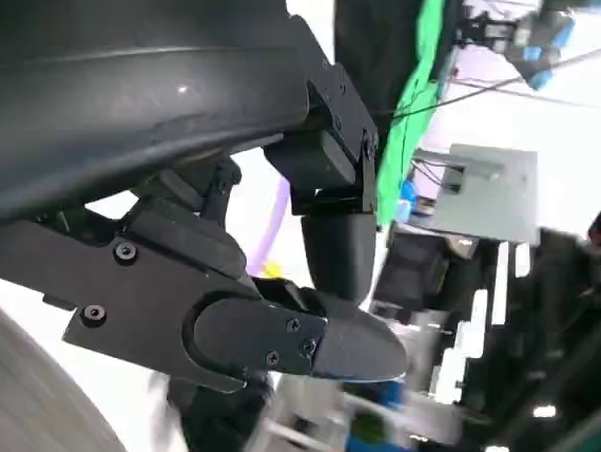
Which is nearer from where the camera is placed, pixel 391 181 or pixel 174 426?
pixel 174 426

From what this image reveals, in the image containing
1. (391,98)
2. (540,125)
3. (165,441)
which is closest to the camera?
(165,441)

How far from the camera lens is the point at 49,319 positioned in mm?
235

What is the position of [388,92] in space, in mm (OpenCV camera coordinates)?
(192, -292, 903)

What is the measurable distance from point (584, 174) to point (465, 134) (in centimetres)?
65.9

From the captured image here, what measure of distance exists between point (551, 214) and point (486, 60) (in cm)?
100.6

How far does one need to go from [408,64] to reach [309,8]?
0.425 meters

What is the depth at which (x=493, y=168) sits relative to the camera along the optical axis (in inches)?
62.53

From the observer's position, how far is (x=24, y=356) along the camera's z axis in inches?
8.85

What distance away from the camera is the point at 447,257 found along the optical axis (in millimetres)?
2212

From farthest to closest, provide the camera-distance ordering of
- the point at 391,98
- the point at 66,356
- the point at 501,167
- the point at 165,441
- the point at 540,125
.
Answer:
1. the point at 540,125
2. the point at 501,167
3. the point at 391,98
4. the point at 165,441
5. the point at 66,356

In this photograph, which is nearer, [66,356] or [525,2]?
[66,356]

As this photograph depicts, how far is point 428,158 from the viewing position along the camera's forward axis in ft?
5.315

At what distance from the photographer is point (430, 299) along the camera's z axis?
7.443 feet

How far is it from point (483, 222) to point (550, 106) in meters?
1.032

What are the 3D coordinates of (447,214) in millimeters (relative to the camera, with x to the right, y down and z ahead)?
(538, -40, 1502)

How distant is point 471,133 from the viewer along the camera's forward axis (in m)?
2.272

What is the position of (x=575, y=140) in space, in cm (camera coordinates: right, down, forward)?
(141.3, -44.0, 207.6)

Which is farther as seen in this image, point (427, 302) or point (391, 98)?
point (427, 302)

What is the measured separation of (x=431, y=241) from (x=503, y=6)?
110.6cm

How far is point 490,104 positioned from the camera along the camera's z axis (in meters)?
2.135

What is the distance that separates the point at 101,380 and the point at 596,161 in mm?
2497

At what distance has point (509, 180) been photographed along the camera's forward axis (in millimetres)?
1557
